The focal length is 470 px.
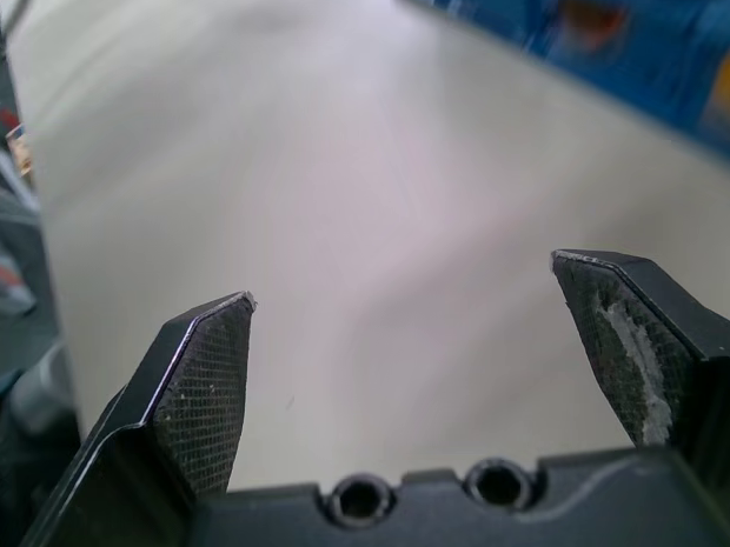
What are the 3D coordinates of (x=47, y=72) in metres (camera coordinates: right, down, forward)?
(-0.237, -0.150, 0.341)

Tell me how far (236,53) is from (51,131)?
0.134m

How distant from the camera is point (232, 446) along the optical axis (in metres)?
0.083

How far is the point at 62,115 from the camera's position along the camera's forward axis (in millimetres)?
308

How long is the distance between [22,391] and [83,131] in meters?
0.199

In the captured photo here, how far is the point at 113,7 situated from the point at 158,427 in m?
0.421

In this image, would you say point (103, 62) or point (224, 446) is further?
point (103, 62)

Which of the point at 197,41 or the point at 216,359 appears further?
the point at 197,41

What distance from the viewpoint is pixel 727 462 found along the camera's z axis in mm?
62

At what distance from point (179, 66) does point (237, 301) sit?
0.876ft

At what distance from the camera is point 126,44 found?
1.089 ft

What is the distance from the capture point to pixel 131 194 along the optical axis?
25.0 centimetres

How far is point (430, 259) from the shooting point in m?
0.182

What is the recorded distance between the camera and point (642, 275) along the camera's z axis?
0.239 ft

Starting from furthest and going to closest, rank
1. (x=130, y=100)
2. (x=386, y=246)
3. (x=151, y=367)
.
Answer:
(x=130, y=100), (x=386, y=246), (x=151, y=367)

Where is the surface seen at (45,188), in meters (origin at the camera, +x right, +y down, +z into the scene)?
(-0.191, -0.051, 0.274)

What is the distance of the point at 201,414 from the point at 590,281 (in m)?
0.072

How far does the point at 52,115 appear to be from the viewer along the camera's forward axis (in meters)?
0.312

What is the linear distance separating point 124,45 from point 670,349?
388mm

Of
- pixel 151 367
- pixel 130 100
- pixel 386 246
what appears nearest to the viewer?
pixel 151 367

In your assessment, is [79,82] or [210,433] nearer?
[210,433]

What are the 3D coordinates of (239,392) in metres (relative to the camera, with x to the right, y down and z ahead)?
(-0.025, 0.023, 0.091)

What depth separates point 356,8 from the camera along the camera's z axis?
0.952 ft
